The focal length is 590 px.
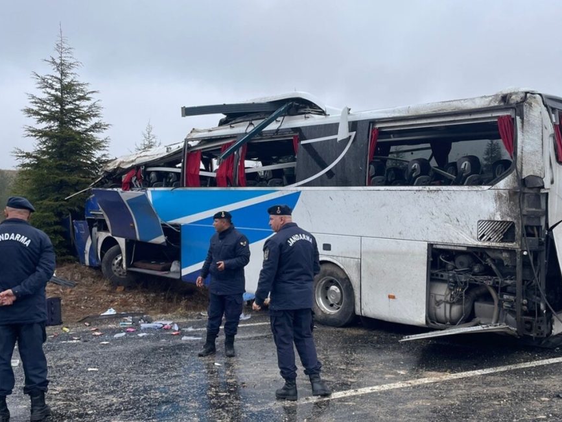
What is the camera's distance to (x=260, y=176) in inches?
368

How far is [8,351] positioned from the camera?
5.08 metres

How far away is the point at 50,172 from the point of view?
1404cm

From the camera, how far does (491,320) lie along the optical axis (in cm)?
678

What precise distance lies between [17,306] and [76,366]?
194 cm

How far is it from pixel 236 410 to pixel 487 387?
8.07 feet

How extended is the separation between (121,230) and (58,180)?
122 inches

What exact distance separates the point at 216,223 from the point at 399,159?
256 cm

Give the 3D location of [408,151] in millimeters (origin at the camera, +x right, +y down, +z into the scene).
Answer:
(1663, -777, 7713)

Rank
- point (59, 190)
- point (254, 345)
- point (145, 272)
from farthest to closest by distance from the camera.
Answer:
1. point (59, 190)
2. point (145, 272)
3. point (254, 345)

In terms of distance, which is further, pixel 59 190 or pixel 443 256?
pixel 59 190

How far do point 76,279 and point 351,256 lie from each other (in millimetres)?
6919

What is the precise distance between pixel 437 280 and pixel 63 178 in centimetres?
974

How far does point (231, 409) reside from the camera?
5.21 metres

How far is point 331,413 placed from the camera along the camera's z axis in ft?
16.5

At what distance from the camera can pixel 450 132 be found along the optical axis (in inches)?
285

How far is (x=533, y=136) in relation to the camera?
249 inches

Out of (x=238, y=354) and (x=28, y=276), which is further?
(x=238, y=354)

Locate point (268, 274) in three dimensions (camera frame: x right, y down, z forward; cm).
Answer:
(-12, 59, 554)

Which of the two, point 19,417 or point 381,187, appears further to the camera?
point 381,187

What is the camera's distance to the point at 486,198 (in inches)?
260

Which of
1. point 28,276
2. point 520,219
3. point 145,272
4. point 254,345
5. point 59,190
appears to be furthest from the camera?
point 59,190

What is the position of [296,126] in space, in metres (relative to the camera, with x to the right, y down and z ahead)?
(0.23, -1.26, 8.85)
